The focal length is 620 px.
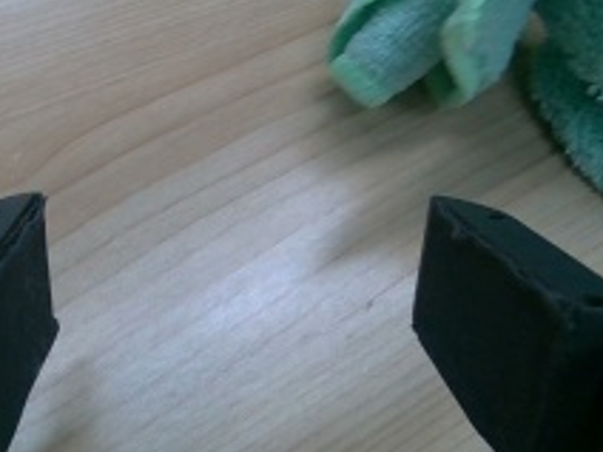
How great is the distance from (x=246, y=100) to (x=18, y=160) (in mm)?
63

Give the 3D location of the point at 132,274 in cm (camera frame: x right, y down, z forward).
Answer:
(-3.9, 1.1, 13.7)

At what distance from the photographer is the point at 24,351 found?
0.289 ft

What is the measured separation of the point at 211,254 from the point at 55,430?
5.2 cm

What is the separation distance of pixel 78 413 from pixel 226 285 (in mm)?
43

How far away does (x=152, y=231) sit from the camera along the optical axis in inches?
5.65

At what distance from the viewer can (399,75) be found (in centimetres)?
16.0

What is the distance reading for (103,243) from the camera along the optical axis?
0.457 feet

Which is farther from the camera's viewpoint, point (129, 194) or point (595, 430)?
point (129, 194)

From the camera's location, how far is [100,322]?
5.10 inches

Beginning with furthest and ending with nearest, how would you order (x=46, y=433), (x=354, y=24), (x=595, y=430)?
1. (x=354, y=24)
2. (x=46, y=433)
3. (x=595, y=430)

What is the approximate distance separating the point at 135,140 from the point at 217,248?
37 mm

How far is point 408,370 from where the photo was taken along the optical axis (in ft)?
0.46

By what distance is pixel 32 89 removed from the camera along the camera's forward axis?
0.517 ft

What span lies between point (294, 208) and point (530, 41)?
9.9 centimetres

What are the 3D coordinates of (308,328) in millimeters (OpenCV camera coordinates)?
(1, 23, 140)

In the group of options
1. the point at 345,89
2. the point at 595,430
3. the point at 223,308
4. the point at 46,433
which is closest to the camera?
the point at 595,430

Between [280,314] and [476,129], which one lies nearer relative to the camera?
[280,314]

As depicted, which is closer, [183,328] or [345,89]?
[183,328]

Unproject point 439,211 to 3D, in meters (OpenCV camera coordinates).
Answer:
(0.019, -0.002, 0.090)

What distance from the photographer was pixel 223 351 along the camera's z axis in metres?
0.13

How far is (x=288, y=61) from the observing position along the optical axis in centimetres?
18.1

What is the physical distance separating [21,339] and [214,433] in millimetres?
51
